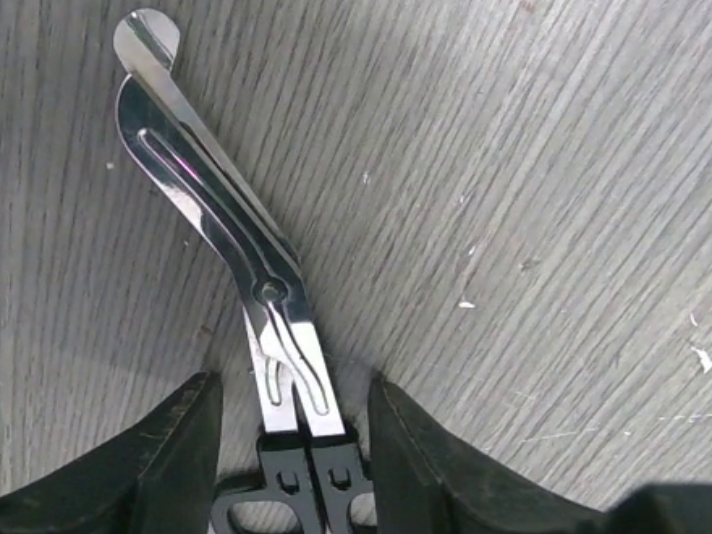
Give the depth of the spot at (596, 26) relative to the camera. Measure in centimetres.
roughly 11.2 centimetres
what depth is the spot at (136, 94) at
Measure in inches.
roughly 4.4 inches
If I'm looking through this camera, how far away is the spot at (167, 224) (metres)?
roughly 0.126 metres
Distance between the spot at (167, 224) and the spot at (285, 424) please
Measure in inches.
roughly 2.2 inches
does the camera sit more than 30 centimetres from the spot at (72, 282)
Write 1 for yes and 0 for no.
0
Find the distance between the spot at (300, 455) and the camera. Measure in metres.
roughly 0.154 metres
